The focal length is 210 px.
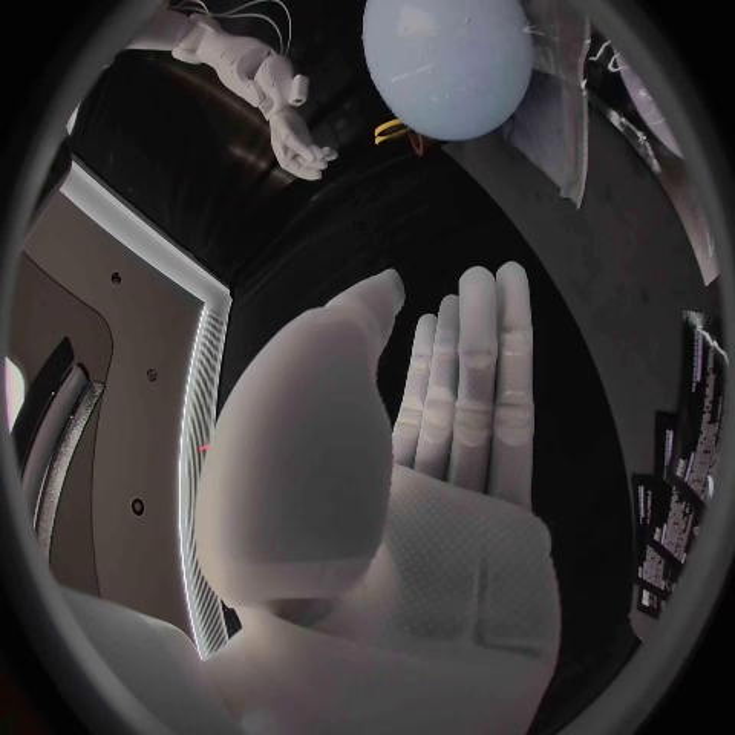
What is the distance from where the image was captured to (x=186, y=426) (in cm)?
97.2

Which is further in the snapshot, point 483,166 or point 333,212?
point 333,212

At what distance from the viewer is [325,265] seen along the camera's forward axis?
3.271ft

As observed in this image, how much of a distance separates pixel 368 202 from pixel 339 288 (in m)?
0.429

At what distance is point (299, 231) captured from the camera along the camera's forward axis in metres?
1.185

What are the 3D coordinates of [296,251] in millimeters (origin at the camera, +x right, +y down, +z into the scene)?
(-449, -577, 1162)

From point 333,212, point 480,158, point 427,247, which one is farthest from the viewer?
point 333,212

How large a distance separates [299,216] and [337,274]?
1.951 feet

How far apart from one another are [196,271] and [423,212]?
1609 mm

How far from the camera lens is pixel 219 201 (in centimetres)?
97.0

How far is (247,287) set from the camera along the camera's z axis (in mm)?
1391

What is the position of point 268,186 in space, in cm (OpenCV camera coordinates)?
(-62.2, -90.7, 101.4)

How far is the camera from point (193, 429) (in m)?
1.013

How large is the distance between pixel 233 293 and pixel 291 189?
2.908ft

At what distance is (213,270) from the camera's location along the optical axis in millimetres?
1338

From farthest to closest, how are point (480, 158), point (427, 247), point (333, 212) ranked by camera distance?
point (333, 212) > point (427, 247) > point (480, 158)

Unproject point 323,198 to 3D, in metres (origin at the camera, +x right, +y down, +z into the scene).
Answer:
(-0.282, -0.851, 1.116)

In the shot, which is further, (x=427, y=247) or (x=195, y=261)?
(x=195, y=261)

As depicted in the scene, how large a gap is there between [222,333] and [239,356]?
0.372 m

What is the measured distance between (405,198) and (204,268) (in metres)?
1.537

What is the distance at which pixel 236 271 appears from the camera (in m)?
1.410

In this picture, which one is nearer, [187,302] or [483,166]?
[483,166]

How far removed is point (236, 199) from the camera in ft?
3.305
